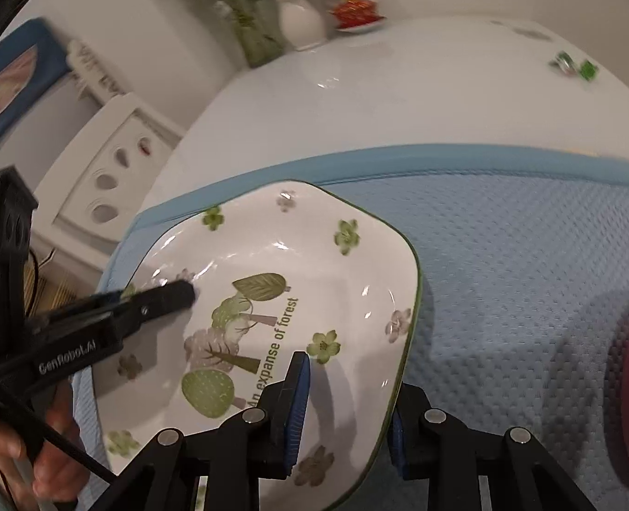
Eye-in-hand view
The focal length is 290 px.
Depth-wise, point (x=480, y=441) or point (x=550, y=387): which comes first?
Point (x=480, y=441)
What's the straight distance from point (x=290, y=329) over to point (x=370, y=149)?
160 millimetres
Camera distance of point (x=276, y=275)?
167 millimetres
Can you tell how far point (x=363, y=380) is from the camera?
104 millimetres
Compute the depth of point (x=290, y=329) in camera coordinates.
147 millimetres
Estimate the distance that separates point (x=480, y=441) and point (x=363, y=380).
53 millimetres
